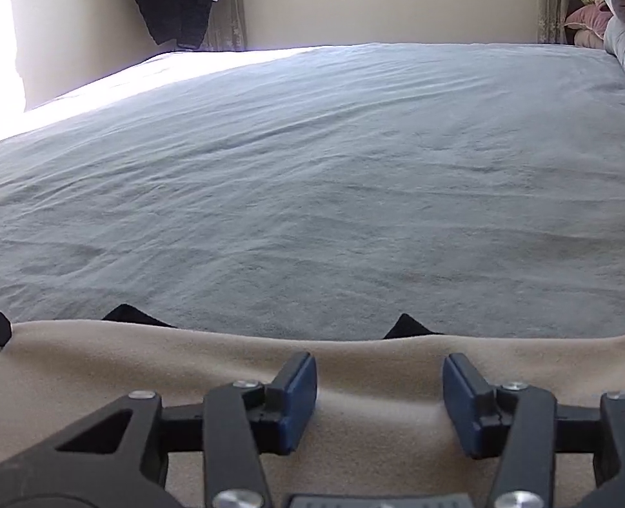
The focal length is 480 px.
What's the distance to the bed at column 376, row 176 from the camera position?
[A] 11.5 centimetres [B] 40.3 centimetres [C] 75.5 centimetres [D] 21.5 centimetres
B
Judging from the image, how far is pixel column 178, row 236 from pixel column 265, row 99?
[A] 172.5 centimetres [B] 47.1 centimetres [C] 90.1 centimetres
B
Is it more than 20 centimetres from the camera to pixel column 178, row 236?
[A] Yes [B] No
A
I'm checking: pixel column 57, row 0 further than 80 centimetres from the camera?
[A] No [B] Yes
B
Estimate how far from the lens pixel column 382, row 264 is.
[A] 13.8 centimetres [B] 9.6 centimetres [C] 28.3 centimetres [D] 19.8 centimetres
C
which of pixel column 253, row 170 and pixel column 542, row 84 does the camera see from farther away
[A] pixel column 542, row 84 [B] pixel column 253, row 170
A
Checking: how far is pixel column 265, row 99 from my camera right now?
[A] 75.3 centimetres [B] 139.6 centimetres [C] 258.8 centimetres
A
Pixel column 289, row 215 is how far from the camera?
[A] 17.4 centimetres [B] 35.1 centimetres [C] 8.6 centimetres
B
